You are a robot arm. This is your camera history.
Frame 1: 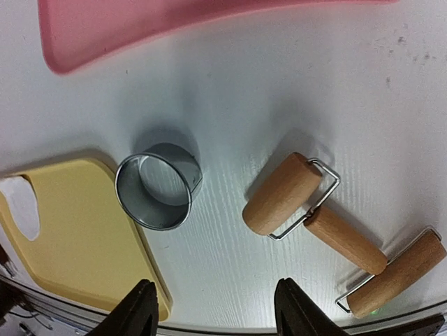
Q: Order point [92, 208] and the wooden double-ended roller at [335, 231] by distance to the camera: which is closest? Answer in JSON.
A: {"estimate": "wooden double-ended roller at [335, 231]"}
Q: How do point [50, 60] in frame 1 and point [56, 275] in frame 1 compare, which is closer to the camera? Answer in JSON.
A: {"estimate": "point [50, 60] in frame 1"}
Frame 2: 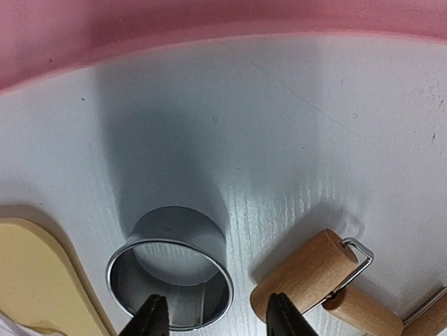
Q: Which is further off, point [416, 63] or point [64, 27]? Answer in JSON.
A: {"estimate": "point [416, 63]"}
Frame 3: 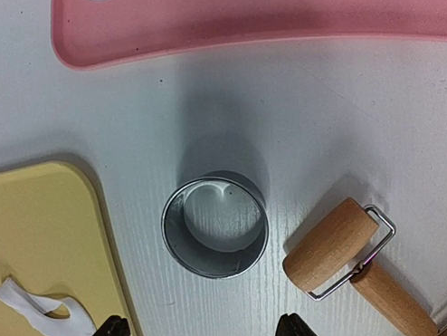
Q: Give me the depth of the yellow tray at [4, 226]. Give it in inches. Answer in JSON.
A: {"estimate_in": 8.4}
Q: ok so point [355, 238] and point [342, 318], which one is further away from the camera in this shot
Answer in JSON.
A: {"estimate": "point [342, 318]"}
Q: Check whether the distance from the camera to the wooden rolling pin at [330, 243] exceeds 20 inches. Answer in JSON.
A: {"estimate": false}
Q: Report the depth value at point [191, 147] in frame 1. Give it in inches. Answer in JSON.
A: {"estimate_in": 7.7}
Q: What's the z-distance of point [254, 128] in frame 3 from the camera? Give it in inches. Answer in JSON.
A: {"estimate_in": 7.8}
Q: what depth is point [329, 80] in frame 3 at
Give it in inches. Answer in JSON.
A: {"estimate_in": 7.6}
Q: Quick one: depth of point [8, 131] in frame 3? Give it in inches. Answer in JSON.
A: {"estimate_in": 8.2}
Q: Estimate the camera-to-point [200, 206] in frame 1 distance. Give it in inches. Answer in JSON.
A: {"estimate_in": 8.3}
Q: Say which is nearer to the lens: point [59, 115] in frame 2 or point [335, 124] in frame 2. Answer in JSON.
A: {"estimate": "point [59, 115] in frame 2"}
